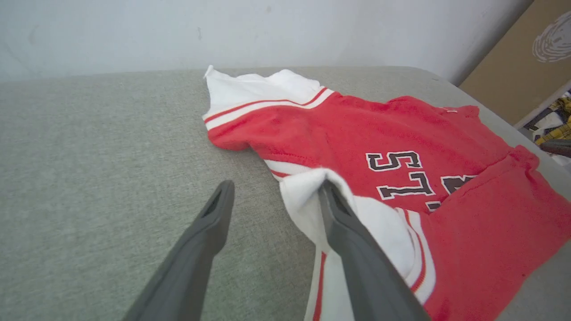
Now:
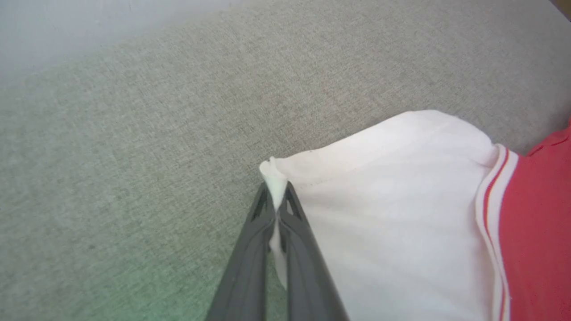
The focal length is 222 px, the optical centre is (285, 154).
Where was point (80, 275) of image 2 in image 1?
[122, 113]
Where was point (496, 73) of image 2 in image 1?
[378, 93]
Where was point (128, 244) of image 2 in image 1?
[147, 109]
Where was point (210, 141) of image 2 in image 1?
[198, 89]
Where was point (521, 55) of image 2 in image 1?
[404, 91]
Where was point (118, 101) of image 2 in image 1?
[159, 73]
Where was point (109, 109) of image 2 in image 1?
[155, 75]
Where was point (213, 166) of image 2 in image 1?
[197, 95]
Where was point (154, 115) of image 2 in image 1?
[175, 79]
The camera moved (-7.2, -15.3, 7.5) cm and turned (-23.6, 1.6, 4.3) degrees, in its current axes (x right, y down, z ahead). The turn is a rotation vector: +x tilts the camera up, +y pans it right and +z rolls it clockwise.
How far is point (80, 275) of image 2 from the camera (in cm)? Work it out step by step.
Match in image 1: (122, 113)
Lens distortion: too large to triangulate
Estimated depth ≈ 9.0 cm
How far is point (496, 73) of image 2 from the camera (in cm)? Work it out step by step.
Match in image 1: (378, 93)
Lens distortion: too large to triangulate
Estimated depth ≈ 19.2 cm
